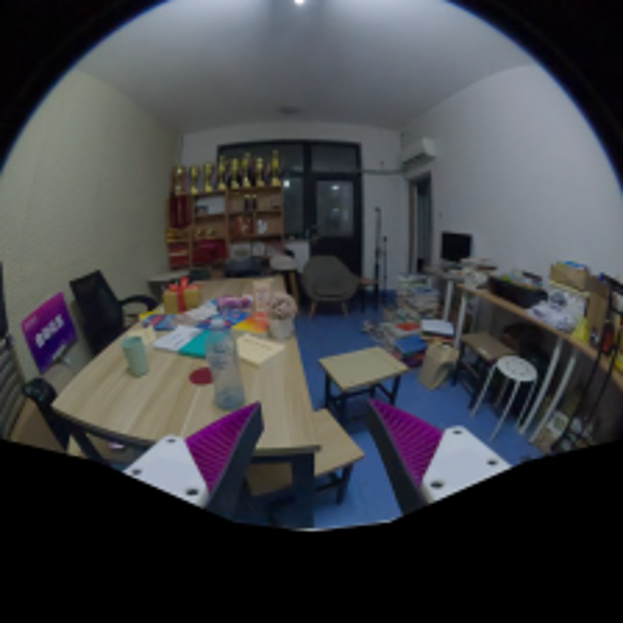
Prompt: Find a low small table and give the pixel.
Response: (362, 365)

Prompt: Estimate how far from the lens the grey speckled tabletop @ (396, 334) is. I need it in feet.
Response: not in frame

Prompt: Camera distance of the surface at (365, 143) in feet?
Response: 10.8 feet

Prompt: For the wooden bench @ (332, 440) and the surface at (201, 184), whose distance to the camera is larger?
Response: the surface at (201, 184)

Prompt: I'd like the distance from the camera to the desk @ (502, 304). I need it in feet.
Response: 4.1 feet

